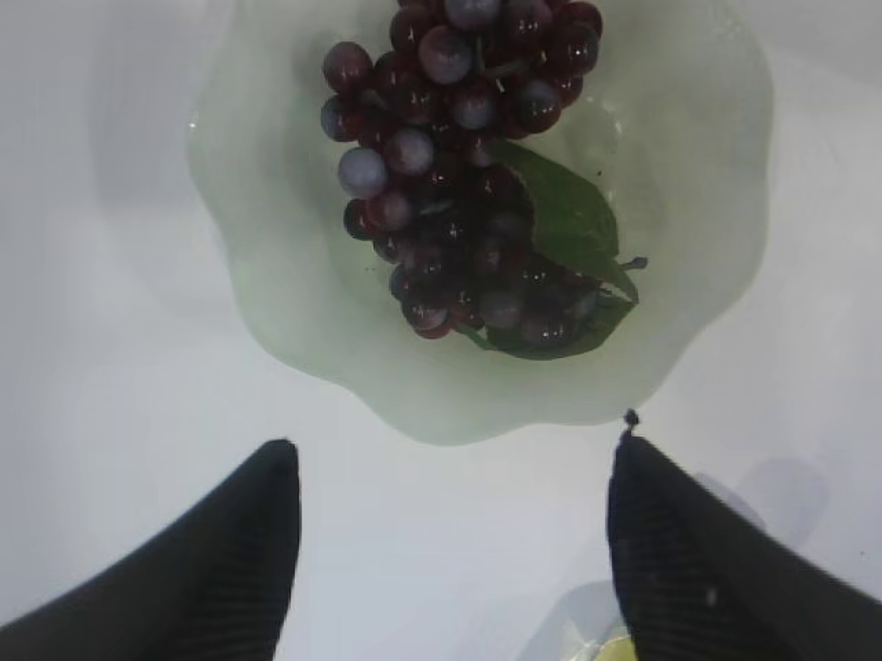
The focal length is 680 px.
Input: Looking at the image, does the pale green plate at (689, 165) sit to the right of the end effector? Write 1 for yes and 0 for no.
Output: 1
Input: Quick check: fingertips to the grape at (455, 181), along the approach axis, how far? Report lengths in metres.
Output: 0.153
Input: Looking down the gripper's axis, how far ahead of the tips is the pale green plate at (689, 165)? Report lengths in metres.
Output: 0.190
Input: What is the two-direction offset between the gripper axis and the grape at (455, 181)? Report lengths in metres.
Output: 0.002 right; 0.026 up
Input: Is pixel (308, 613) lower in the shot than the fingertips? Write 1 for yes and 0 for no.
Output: 1
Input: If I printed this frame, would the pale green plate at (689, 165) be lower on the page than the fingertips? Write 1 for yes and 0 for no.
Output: 0
